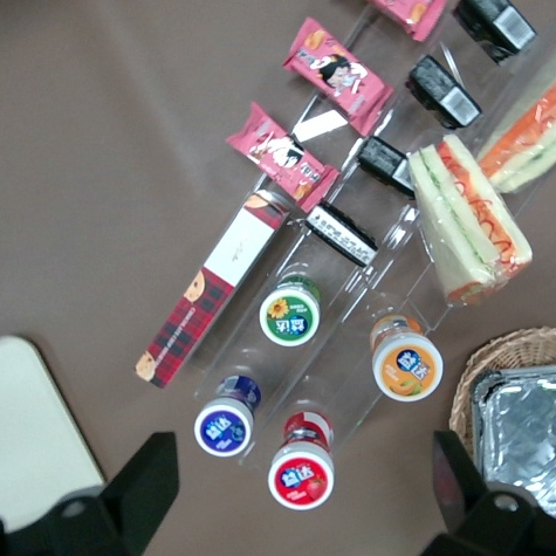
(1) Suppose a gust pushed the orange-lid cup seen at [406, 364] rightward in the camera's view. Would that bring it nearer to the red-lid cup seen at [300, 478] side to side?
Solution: No
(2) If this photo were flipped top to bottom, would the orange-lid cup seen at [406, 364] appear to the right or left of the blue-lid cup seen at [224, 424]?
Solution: Right
